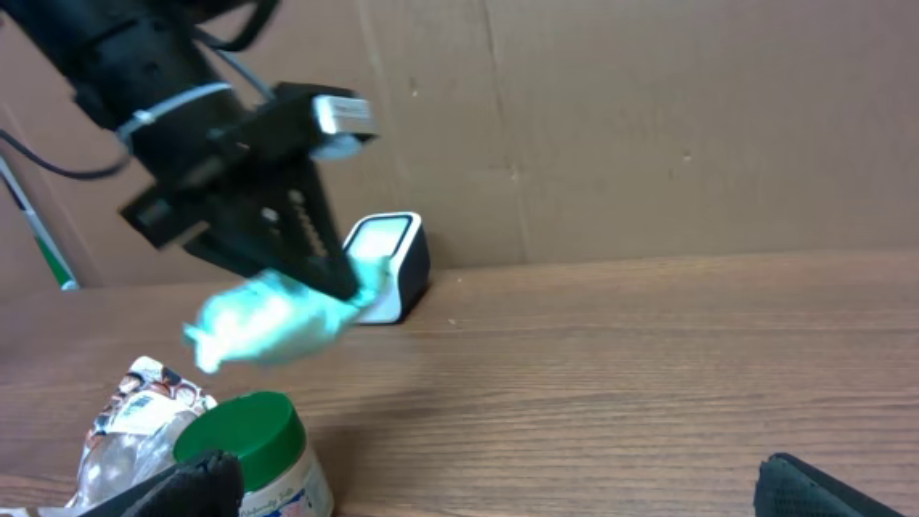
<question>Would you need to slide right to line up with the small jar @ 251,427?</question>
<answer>no</answer>
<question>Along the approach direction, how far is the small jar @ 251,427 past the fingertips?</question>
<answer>0.161 metres</answer>
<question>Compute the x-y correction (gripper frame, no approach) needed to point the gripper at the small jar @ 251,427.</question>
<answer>0.147 metres left and 0.123 metres down</answer>
